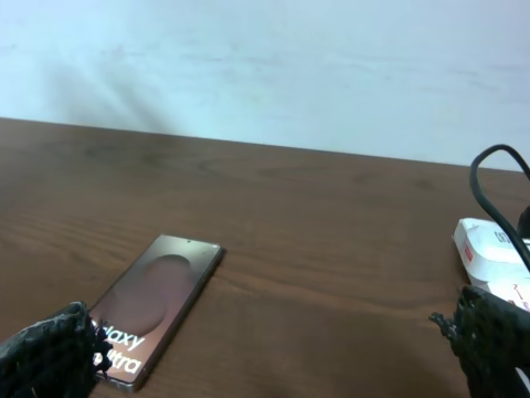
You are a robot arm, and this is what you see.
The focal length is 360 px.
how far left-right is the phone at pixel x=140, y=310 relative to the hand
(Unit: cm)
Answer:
10.5 centimeters to the left
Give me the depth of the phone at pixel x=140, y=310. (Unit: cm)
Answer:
30.2 centimeters
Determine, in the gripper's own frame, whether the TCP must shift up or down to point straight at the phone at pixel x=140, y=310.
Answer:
down
